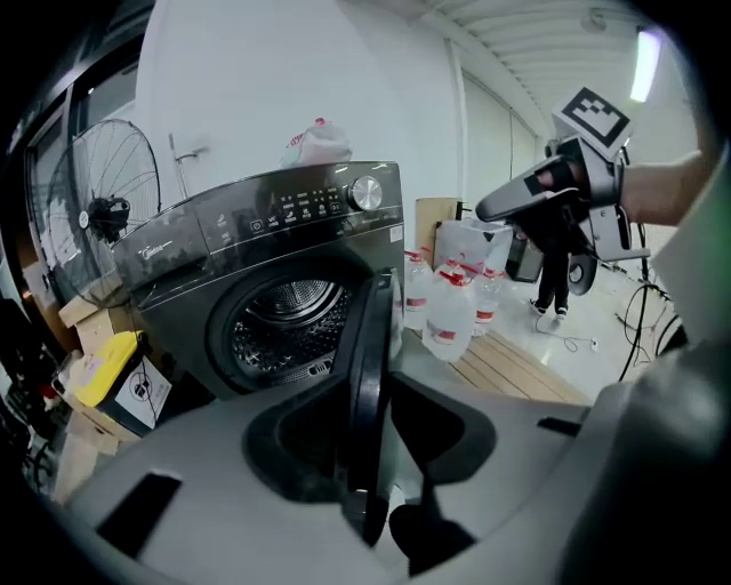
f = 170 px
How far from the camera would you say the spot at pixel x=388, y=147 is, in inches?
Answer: 38.6 inches.
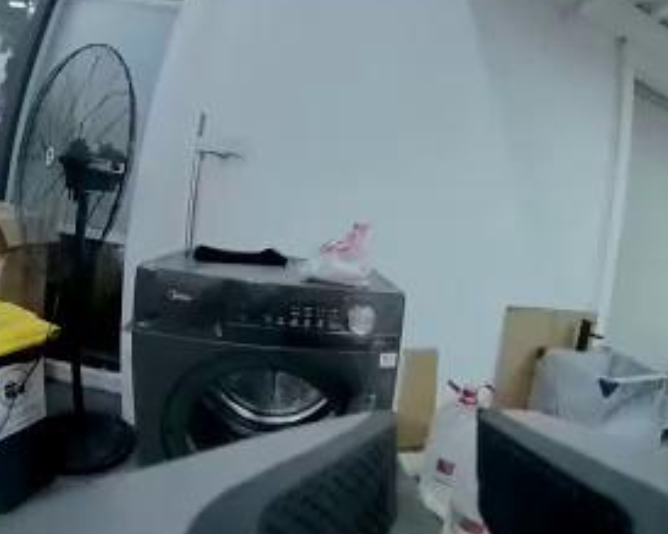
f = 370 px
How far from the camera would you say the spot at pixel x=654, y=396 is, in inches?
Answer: 49.5 inches.
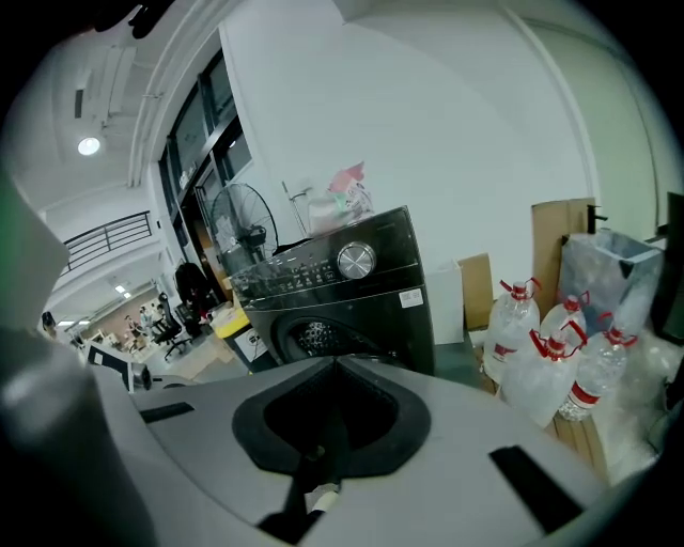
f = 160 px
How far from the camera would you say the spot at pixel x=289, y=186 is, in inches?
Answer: 42.3 inches.
